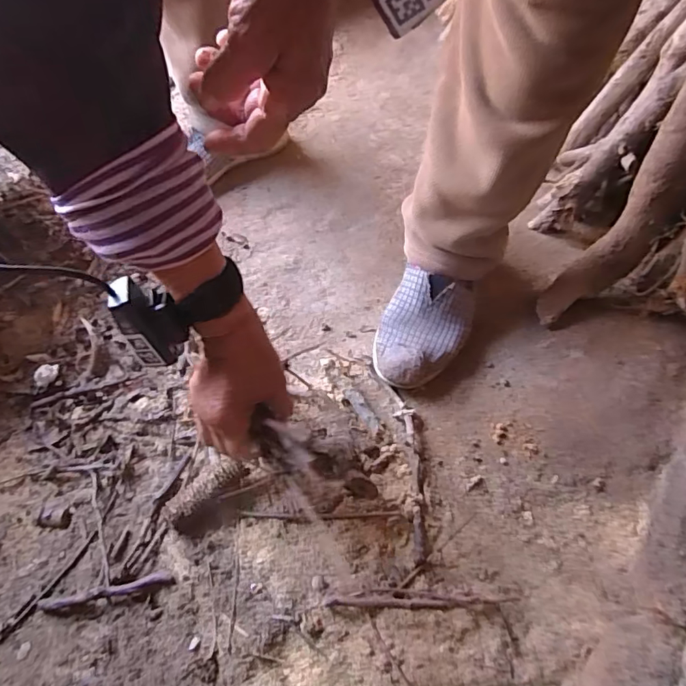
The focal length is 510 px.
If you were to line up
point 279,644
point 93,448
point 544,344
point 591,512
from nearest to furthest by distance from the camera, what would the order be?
point 279,644, point 591,512, point 93,448, point 544,344

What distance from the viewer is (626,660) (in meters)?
0.369

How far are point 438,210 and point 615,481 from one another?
0.298 meters

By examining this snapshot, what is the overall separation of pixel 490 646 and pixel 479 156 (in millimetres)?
393

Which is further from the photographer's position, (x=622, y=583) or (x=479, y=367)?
(x=479, y=367)

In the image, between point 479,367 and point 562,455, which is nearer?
point 562,455

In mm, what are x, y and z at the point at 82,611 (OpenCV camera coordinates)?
(-218, 224, 424)

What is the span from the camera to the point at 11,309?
614 millimetres

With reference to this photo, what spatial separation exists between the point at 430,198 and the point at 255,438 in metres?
0.275

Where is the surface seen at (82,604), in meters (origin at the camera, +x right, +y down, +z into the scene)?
(-0.220, 0.220, 0.427)

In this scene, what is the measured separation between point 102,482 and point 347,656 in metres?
0.268

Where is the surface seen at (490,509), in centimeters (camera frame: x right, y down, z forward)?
(13.2, 14.8, 45.2)

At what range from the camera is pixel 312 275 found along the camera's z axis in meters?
0.627

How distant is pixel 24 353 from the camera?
570mm

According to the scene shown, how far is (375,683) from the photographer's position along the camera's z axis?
37.9 cm

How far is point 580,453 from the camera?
1.568ft

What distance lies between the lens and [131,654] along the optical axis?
0.404 meters

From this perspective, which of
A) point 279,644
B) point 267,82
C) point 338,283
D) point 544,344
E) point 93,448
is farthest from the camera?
point 338,283

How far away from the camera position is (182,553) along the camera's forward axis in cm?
43.9

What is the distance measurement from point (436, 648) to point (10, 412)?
47.7 cm

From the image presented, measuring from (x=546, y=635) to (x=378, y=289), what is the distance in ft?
1.246

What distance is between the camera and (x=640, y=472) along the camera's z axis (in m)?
0.461

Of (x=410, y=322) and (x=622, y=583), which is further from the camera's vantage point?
(x=410, y=322)
